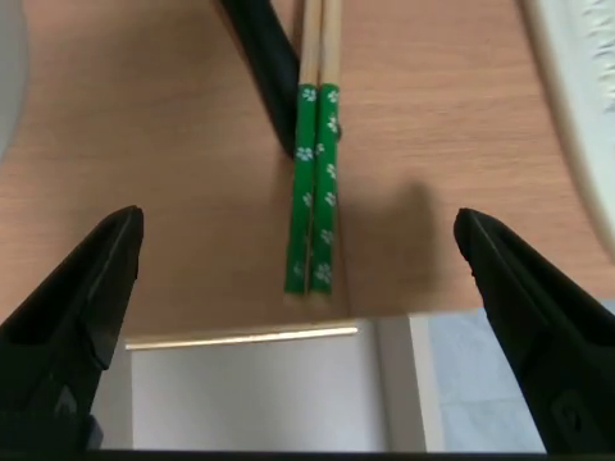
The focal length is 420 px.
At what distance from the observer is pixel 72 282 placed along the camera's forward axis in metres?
0.085

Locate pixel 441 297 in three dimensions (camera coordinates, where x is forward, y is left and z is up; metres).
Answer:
(0.148, -0.045, -0.023)

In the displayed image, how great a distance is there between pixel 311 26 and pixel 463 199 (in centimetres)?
8.8

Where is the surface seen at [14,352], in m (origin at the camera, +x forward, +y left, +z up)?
(0.067, 0.050, -0.021)

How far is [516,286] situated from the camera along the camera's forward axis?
9.6 centimetres

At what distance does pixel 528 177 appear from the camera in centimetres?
15.8

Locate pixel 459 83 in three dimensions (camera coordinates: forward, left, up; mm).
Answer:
(162, -57, 55)

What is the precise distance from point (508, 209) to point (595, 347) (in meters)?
0.085

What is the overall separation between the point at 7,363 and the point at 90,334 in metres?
0.017

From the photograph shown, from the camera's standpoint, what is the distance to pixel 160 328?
140 millimetres

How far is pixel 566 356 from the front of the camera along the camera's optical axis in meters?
0.082

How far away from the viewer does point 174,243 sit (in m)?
0.143

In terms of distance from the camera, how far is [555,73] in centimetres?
16.7

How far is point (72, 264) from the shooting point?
86 millimetres

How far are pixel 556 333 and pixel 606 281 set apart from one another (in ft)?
0.285

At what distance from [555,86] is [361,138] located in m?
0.077

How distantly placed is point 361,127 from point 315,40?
1.57 inches

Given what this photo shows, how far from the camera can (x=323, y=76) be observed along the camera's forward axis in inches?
6.14
